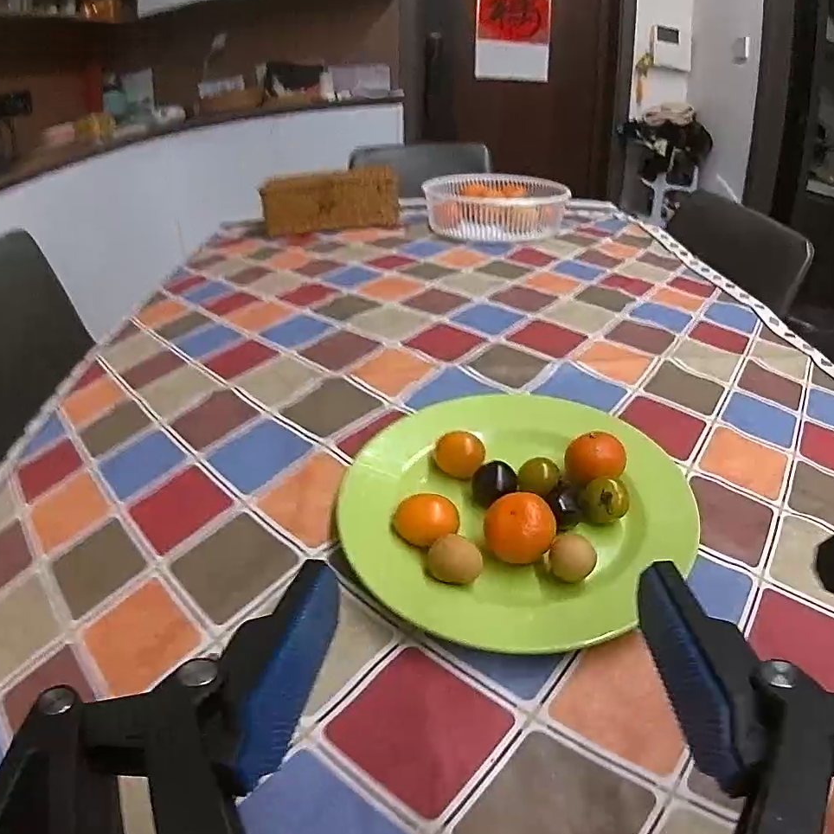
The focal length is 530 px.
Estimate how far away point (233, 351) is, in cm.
51.2
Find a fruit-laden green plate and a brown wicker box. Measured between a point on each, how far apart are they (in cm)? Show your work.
Fruit-laden green plate: pixel (516, 606), depth: about 27.0 cm
Brown wicker box: pixel (328, 201), depth: about 86.1 cm
Offset in the image plane: about 58.7 cm
Depth offset = 86.1 - 27.0 = 59.1 cm
Total distance = sqrt(offset in the image plane^2 + depth offset^2) = sqrt(58.7^2 + 59.1^2) = 83.3 cm
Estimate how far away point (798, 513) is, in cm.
33.8
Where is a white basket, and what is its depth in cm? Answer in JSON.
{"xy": [529, 216], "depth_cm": 82.9}
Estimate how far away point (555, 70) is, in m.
2.005
